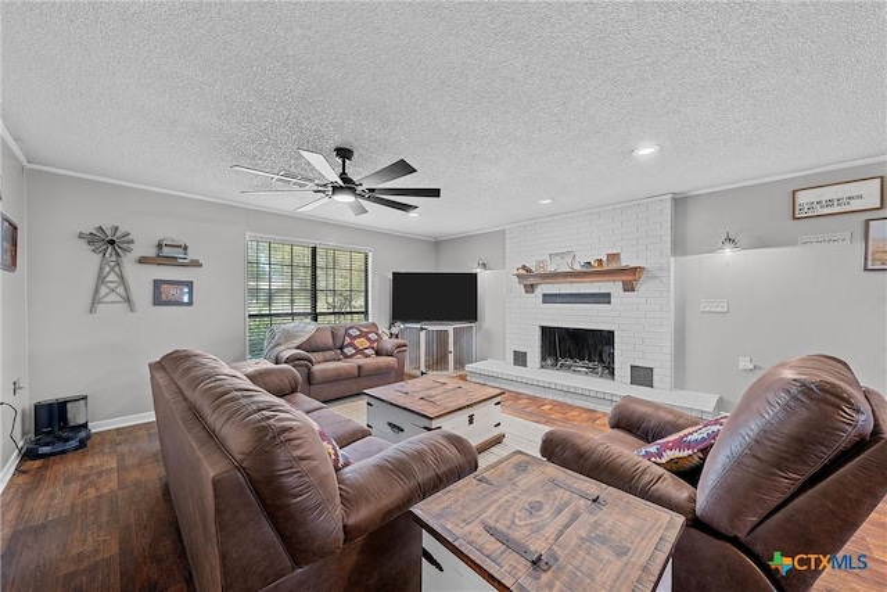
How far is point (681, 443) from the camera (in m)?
1.498
